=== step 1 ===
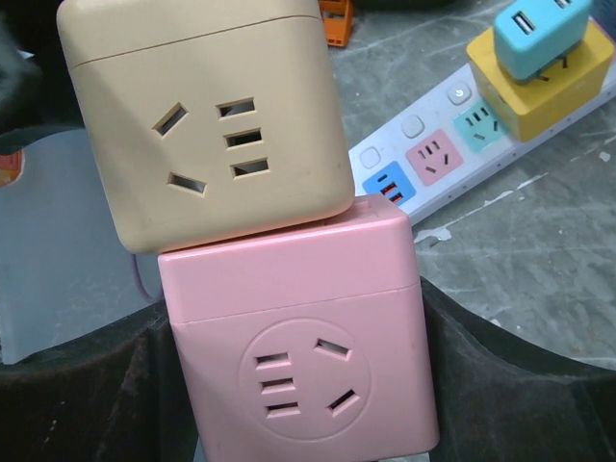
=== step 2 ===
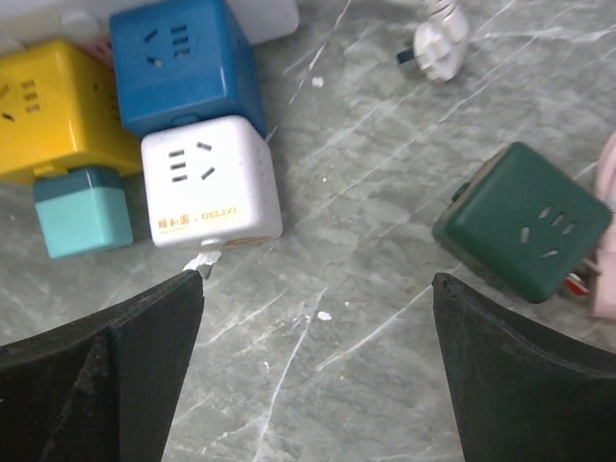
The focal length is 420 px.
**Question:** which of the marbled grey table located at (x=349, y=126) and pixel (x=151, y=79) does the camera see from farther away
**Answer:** The marbled grey table located at (x=349, y=126).

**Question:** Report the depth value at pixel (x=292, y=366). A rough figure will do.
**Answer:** 253 mm.

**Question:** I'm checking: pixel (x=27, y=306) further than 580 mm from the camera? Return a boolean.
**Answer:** False

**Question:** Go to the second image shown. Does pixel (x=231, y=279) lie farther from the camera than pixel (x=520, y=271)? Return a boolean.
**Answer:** True

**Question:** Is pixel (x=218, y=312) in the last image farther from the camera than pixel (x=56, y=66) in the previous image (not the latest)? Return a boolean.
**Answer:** True

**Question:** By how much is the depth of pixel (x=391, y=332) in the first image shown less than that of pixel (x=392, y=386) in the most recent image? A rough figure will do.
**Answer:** 147 mm.

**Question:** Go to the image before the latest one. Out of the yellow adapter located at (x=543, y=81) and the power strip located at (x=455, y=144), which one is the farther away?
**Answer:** The power strip.

